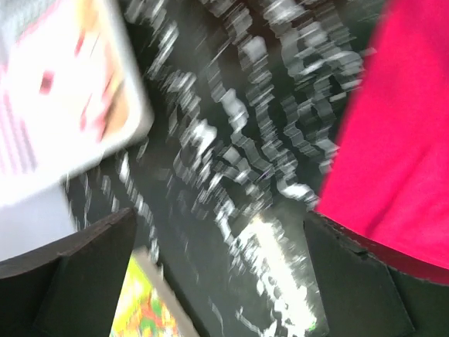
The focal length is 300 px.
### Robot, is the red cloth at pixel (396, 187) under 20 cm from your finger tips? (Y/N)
N

